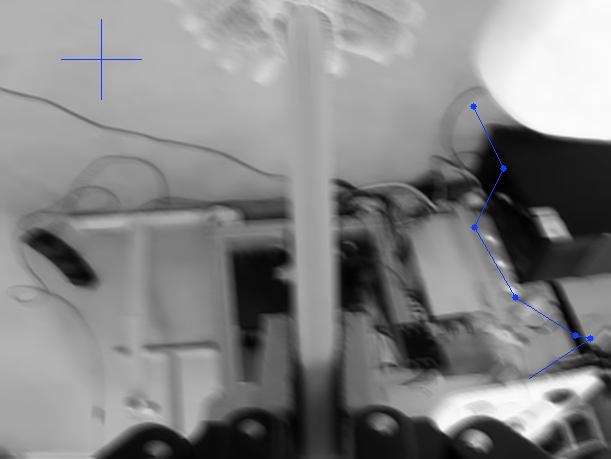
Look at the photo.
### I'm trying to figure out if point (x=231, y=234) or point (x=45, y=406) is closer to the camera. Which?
point (x=231, y=234)

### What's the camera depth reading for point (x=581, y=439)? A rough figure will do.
3.7 metres

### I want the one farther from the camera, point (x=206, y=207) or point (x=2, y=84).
point (x=206, y=207)

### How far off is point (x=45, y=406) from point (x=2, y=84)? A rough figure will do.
2.3 metres

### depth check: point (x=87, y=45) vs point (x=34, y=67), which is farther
point (x=34, y=67)

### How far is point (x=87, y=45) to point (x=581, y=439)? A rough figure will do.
4.1 metres

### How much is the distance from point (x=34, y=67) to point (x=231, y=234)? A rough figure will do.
0.8 metres

